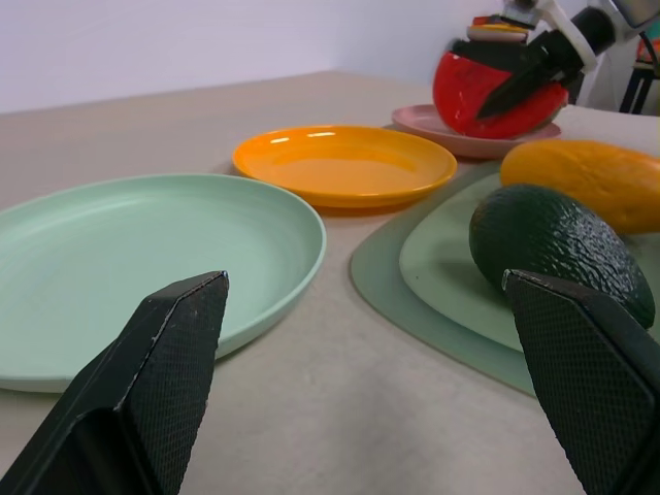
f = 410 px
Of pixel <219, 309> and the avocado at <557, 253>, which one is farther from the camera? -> The avocado at <557, 253> is further away.
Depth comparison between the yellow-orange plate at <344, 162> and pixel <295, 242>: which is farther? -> The yellow-orange plate at <344, 162>, by depth.
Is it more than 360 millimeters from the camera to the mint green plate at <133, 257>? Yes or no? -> No
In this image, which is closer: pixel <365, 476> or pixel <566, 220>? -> Pretty sure it's pixel <365, 476>.
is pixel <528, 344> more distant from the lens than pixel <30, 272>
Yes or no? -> No
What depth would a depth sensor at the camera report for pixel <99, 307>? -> I'd say 185 millimeters.
